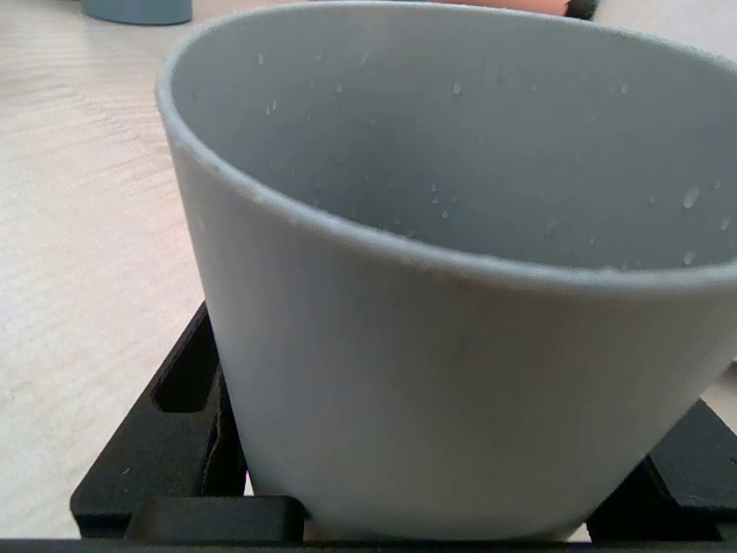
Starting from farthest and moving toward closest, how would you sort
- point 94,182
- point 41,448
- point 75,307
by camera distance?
point 94,182 → point 75,307 → point 41,448

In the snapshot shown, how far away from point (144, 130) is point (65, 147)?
6.3 centimetres

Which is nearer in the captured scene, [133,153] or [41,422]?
[41,422]

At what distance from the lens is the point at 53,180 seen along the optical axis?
0.324 m

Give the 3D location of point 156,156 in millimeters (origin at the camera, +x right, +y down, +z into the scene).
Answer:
(-160, -91, 372)

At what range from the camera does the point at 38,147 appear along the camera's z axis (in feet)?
1.173

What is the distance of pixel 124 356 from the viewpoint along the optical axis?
0.697ft

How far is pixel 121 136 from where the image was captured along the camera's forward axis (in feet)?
1.282

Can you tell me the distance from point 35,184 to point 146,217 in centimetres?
8.4

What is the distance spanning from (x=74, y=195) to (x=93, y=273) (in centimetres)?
8.9

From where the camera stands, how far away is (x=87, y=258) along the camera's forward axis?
0.264m

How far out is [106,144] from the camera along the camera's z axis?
0.377 m

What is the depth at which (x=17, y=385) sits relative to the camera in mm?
193

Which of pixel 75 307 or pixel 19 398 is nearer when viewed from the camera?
pixel 19 398

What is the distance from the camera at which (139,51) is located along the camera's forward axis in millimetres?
562

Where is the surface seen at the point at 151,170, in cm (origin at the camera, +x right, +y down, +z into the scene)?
(-15.5, -7.5, 35.1)

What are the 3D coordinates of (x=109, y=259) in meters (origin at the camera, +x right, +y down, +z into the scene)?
(-0.140, -0.009, 0.265)

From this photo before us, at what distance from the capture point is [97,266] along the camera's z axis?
26.0 centimetres

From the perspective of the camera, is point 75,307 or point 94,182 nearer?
point 75,307

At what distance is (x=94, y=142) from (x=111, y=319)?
21.3cm

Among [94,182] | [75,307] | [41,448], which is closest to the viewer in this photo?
[41,448]

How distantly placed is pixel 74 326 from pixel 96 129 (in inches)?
9.35

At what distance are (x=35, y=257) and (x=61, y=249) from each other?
0.043ft
